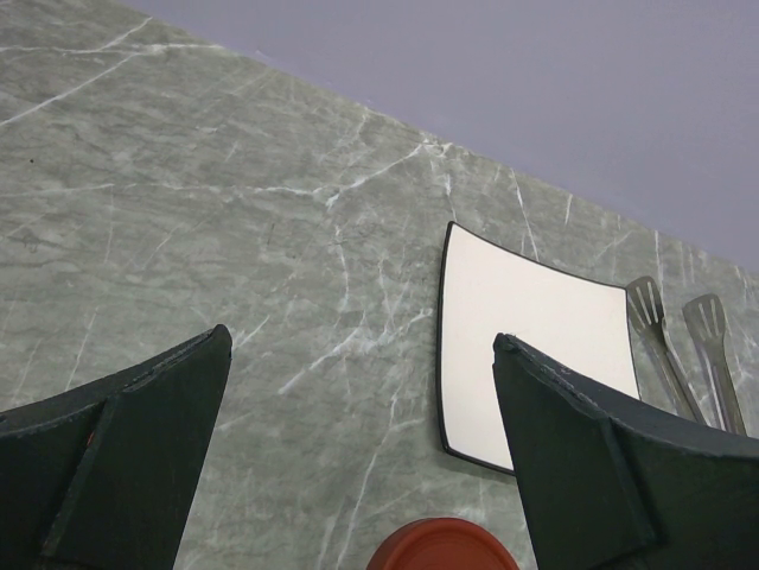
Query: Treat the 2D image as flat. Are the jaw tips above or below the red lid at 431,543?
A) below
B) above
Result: B
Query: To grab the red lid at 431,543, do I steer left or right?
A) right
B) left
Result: A
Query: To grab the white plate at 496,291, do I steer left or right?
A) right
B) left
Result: A
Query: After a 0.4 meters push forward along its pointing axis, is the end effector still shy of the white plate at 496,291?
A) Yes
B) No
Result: B
